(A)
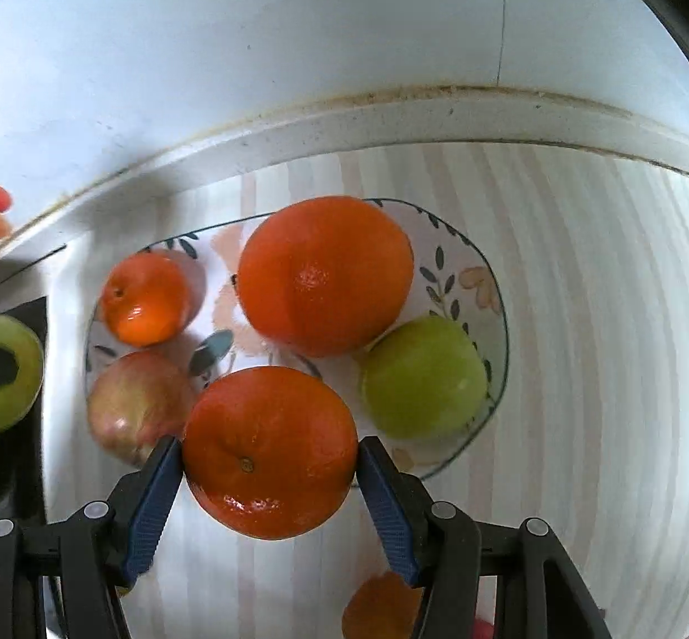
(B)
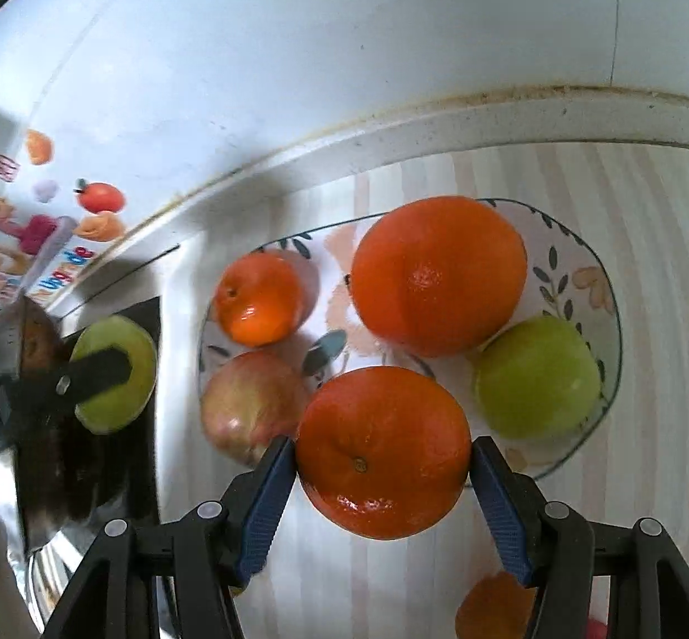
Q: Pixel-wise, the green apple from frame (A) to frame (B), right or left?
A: right
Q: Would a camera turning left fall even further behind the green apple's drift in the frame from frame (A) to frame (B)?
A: yes
